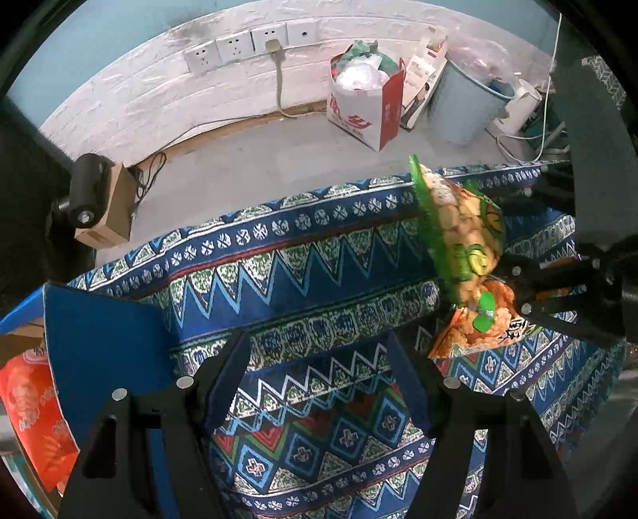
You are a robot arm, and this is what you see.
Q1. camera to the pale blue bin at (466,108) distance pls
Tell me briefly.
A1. I'd estimate 49.4 cm.

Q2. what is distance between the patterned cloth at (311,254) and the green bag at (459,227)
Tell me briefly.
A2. 10.0 cm

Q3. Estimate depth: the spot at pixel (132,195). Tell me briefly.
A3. The depth is 59.8 cm.

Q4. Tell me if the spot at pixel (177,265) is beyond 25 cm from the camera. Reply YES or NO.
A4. NO

